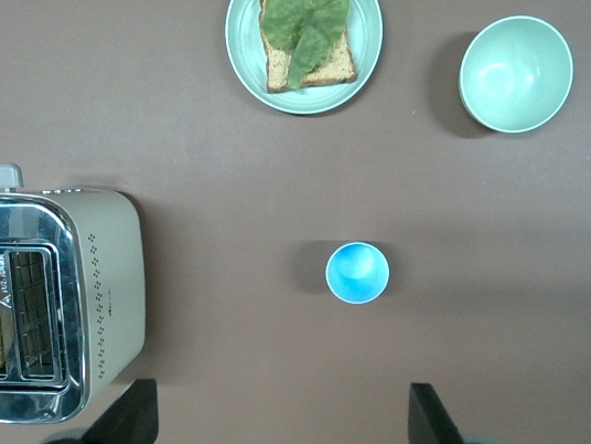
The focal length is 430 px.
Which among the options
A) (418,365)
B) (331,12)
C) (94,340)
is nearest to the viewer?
(94,340)

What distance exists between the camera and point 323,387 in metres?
0.628

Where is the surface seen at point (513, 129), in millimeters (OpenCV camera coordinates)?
(273, -116, 530)

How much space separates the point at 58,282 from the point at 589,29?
0.707 meters

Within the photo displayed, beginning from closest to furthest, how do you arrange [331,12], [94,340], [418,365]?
[94,340] → [331,12] → [418,365]

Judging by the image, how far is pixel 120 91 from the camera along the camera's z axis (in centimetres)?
59.5

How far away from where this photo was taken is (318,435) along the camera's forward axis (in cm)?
63.7

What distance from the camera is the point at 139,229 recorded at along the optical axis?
59.1cm

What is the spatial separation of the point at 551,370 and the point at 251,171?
52.6 cm

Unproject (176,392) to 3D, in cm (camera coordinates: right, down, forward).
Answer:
(-18.0, 25.9, 64.1)

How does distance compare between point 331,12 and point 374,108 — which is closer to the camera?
point 331,12

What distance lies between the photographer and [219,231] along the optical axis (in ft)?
1.999

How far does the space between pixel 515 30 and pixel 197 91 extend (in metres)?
0.410

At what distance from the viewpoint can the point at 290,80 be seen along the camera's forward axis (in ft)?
1.814

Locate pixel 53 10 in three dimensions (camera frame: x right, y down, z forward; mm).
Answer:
(-319, -279, 588)

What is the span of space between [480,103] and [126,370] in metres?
0.630

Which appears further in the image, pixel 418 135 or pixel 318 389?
pixel 318 389

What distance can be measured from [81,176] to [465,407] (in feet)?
2.145

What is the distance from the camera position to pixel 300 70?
546mm

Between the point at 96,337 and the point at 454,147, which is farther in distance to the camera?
the point at 454,147

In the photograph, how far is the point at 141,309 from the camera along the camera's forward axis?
0.594 meters

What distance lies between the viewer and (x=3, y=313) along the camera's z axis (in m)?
0.453

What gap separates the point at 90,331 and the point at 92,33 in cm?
39.2
